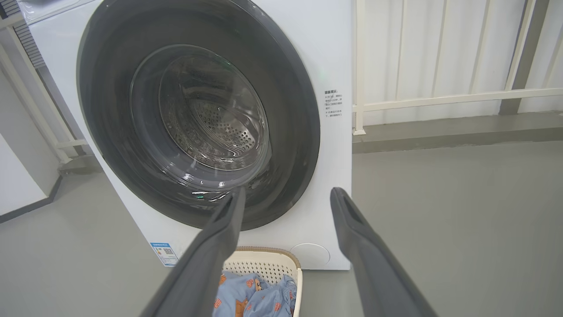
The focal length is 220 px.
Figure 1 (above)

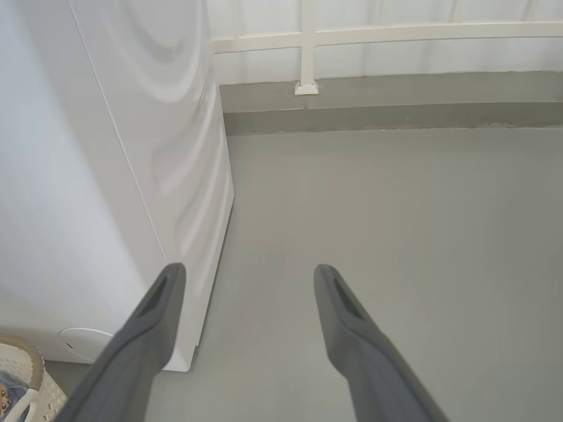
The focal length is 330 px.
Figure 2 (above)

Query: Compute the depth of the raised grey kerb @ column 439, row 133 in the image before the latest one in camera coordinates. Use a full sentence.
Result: The raised grey kerb @ column 439, row 133 in the image before the latest one lies at roughly 115.5 cm from the camera.
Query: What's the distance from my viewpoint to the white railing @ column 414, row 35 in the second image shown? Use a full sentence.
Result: Looking through the camera, the white railing @ column 414, row 35 in the second image shown is about 101.0 cm away.
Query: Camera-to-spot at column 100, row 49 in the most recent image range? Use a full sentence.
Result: The spot at column 100, row 49 in the most recent image lies at roughly 23.6 cm from the camera.
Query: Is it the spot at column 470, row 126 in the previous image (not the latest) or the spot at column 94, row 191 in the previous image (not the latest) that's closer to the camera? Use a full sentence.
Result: Comparing the spot at column 470, row 126 in the previous image (not the latest) and the spot at column 94, row 191 in the previous image (not the latest), the smaller distance from the camera belongs to the spot at column 470, row 126 in the previous image (not the latest).
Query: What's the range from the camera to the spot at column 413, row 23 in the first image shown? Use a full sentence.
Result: The distance between the camera and the spot at column 413, row 23 in the first image shown comes out to 105.7 cm.
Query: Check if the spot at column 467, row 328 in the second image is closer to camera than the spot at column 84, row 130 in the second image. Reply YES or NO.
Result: NO
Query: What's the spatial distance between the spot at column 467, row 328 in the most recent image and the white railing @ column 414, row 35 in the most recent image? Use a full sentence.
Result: Going straight from the spot at column 467, row 328 in the most recent image to the white railing @ column 414, row 35 in the most recent image covers 83.8 cm.
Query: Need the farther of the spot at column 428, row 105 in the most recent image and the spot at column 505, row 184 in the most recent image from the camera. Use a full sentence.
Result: Of the two, the spot at column 428, row 105 in the most recent image and the spot at column 505, row 184 in the most recent image, the farther is the spot at column 428, row 105 in the most recent image.
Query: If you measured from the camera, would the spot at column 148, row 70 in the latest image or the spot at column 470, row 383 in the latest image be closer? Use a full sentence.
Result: Of the spot at column 148, row 70 in the latest image and the spot at column 470, row 383 in the latest image, the one in front from the camera's view is the spot at column 148, row 70 in the latest image.
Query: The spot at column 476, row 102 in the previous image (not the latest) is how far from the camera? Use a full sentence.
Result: Looking through the camera, the spot at column 476, row 102 in the previous image (not the latest) is about 125.2 cm away.
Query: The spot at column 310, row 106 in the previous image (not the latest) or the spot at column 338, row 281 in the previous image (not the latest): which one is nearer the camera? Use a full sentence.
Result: Checking the spot at column 310, row 106 in the previous image (not the latest) against the spot at column 338, row 281 in the previous image (not the latest), the one with less depth is the spot at column 310, row 106 in the previous image (not the latest).
